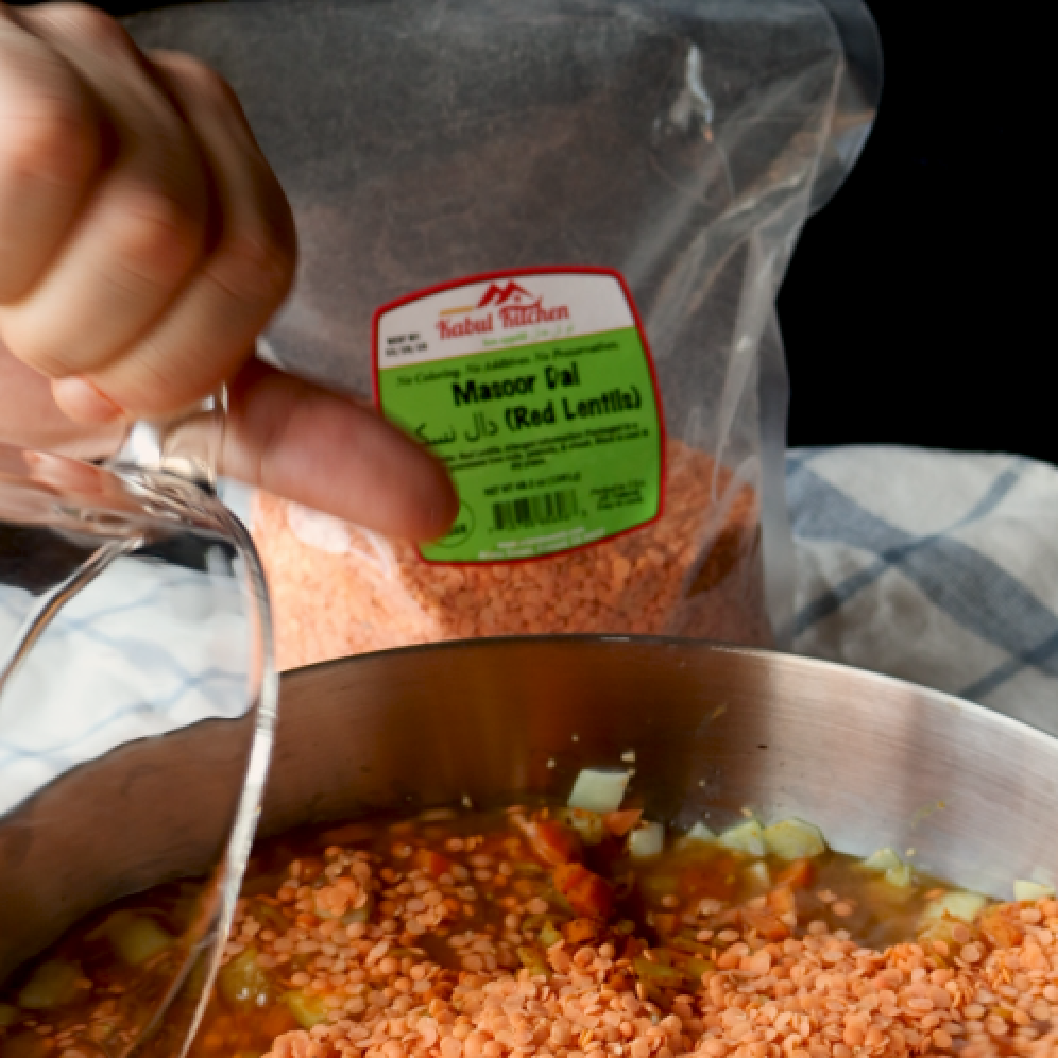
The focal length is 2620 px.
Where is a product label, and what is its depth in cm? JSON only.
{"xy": [530, 406], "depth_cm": 72.0}
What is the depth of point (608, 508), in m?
0.732
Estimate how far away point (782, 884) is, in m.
0.649
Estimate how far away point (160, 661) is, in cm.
52.5
